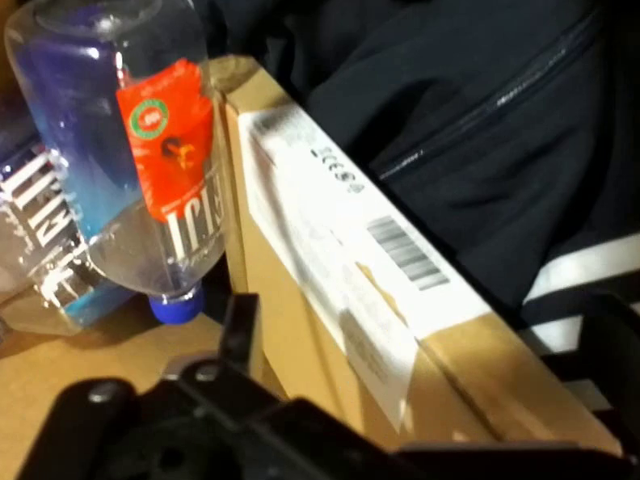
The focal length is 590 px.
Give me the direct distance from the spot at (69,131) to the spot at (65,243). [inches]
3.3 in
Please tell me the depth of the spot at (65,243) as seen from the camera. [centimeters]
29.6 cm
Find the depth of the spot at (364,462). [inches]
3.3 in
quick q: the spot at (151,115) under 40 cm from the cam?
yep
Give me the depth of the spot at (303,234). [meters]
0.204 m
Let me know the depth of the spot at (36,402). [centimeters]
30.2 cm
